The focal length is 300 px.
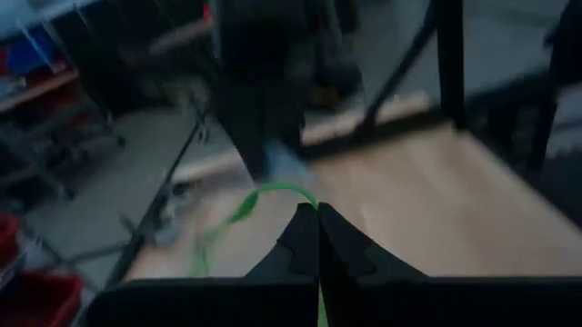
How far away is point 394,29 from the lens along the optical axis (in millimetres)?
4236

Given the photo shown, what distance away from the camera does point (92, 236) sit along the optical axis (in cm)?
226.3

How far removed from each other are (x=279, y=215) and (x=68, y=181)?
395.3 centimetres

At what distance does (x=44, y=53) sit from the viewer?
391.6cm

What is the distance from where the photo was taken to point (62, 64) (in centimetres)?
402.6

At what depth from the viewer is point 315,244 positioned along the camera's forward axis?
0.074 meters

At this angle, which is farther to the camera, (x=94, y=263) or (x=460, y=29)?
(x=94, y=263)

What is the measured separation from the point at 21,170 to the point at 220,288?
13.530 feet

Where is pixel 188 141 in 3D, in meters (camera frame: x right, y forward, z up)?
(-1.176, 3.314, 0.280)

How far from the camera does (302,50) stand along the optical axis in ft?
0.771

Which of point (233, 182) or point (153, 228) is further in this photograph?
point (233, 182)

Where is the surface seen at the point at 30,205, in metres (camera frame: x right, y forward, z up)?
(-2.907, 3.223, -0.440)

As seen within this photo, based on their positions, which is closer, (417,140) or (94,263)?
(417,140)

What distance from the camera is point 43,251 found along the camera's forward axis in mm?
1129

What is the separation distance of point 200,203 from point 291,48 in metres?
0.568

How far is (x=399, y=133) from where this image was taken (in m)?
0.662

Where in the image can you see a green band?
(244, 209)

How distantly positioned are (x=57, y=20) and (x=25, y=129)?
1.903 m
